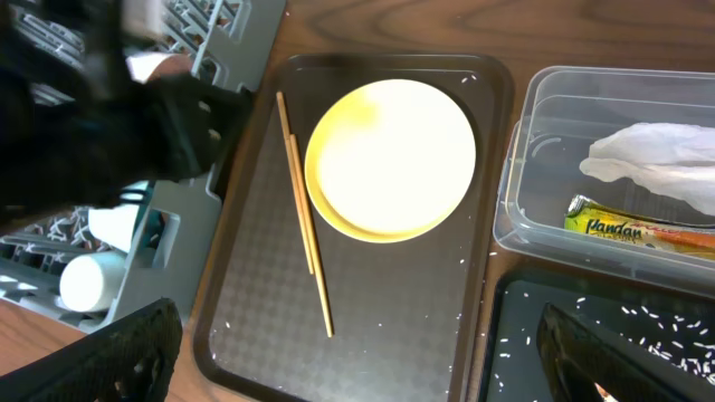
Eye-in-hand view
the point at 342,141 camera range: 43cm.
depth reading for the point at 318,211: 42cm.
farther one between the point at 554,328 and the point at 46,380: The point at 554,328.
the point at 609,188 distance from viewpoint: 33cm.
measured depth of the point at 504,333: 33cm.
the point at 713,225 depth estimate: 29cm.
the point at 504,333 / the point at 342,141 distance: 26cm.
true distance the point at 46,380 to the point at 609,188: 39cm.
